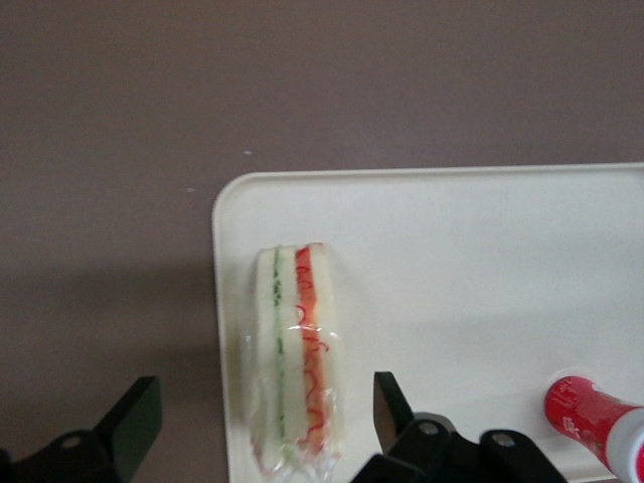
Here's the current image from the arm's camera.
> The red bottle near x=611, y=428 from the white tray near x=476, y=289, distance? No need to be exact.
5 in
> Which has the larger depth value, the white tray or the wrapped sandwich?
the white tray
